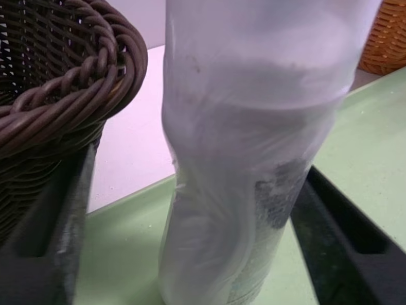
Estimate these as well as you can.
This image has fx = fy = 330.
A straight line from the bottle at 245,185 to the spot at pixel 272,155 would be 0.9cm long.
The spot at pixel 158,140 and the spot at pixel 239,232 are 14.9cm apart.
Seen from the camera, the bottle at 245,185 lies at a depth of 7.6cm.
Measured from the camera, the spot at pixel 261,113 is 6.5cm away.
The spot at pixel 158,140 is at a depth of 22.9cm.
